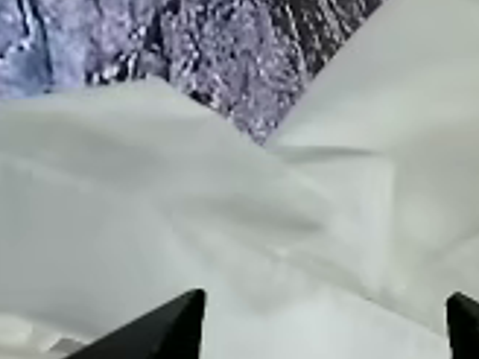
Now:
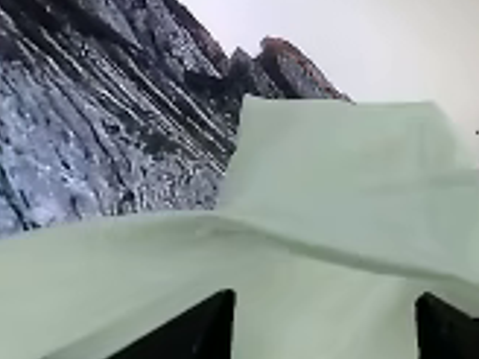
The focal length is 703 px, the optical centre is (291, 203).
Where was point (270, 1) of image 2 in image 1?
out of view
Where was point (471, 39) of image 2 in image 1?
out of view
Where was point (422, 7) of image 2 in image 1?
out of view
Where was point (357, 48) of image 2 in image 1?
out of view
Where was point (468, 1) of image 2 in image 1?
out of view
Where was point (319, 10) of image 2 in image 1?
out of view
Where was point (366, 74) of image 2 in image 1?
out of view
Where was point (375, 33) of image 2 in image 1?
out of view
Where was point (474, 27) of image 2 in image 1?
out of view
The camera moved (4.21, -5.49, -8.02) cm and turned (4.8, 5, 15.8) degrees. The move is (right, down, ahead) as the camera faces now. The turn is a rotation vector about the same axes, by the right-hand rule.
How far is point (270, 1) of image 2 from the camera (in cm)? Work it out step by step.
In image 1: out of view, so can't triangulate
Depth ≈ 40.5 cm
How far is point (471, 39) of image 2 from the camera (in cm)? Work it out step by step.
In image 1: out of view, so can't triangulate
Depth ≈ 49.3 cm
